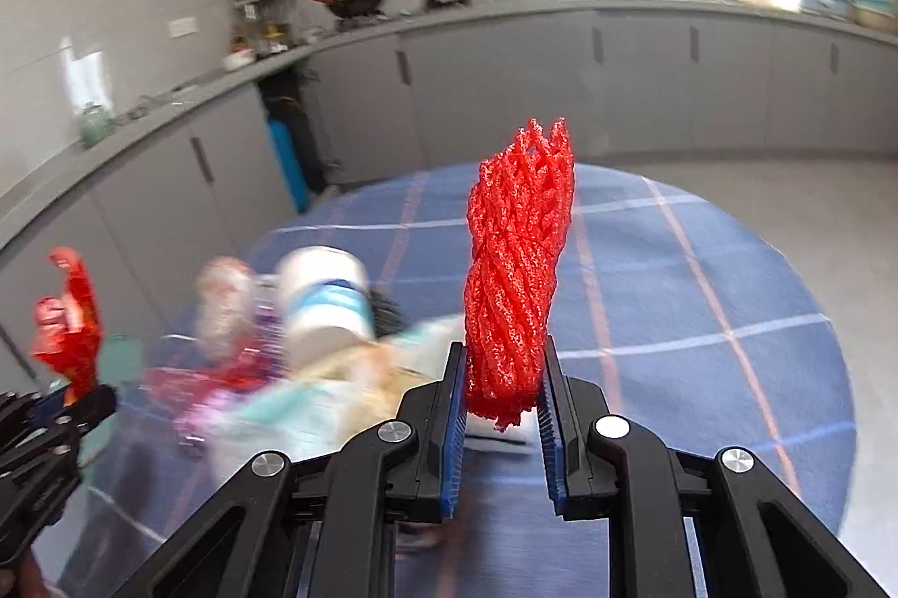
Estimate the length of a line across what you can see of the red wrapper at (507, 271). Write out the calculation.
True size ≈ 2.5 cm
Edges: (471, 268), (555, 276)
Size in the image = √((555 - 471)² + (276 - 268)²) = 84 px
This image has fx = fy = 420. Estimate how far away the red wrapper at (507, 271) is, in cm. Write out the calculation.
Depth = focal length × true size / size in the image = 420 × 2.5 / 84 = 12.5 cm
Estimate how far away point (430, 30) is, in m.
1.510
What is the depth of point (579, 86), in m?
1.623
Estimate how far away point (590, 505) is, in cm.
6.4
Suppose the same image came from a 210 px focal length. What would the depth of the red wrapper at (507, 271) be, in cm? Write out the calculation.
Depth = focal length × true size / size in the image = 210 × 2.5 / 84 = 6.2 cm
